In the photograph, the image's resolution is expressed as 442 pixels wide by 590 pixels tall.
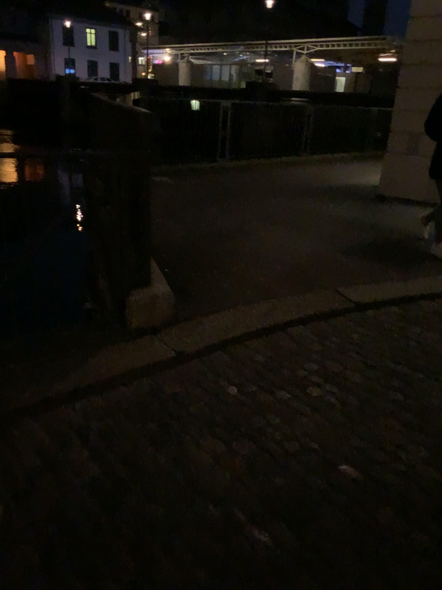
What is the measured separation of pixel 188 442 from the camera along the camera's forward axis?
2.03 meters

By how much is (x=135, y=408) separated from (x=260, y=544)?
0.92 meters

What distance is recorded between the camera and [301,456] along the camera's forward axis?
1952mm

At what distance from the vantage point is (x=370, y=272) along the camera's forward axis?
13.0 ft

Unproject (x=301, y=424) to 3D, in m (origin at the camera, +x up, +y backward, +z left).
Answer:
(-0.60, -2.16, -0.36)

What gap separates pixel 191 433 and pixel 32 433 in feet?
2.21

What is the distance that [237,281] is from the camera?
11.9 ft

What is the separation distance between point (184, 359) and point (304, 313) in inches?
38.2

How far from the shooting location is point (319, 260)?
4.17 m

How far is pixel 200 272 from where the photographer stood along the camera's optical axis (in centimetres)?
375

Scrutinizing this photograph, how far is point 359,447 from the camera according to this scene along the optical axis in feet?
6.57

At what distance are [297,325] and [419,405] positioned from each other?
989 millimetres

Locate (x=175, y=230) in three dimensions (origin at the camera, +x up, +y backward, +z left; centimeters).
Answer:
(56, -468, 44)

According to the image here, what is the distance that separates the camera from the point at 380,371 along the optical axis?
259 centimetres

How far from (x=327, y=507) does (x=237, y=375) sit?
949 millimetres

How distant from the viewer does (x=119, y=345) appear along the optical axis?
2.71 metres

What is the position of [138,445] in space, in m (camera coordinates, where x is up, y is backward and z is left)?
(-0.64, -2.00, 0.34)
